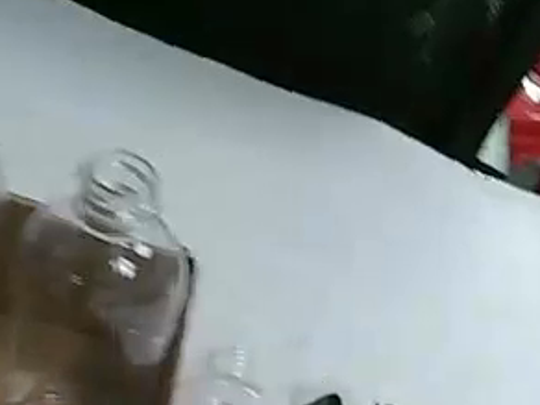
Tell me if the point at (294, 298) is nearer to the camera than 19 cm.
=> No
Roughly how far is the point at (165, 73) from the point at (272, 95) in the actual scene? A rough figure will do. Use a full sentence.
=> From the point at (165, 73) to the point at (272, 95) it is 6 cm.
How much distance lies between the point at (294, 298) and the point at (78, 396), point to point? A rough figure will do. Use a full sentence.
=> The straight-line distance between the point at (294, 298) and the point at (78, 396) is 10 cm.
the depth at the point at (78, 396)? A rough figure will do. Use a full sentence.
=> The depth at the point at (78, 396) is 29 cm.
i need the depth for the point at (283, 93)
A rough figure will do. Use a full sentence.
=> From the lens, the point at (283, 93) is about 47 cm away.
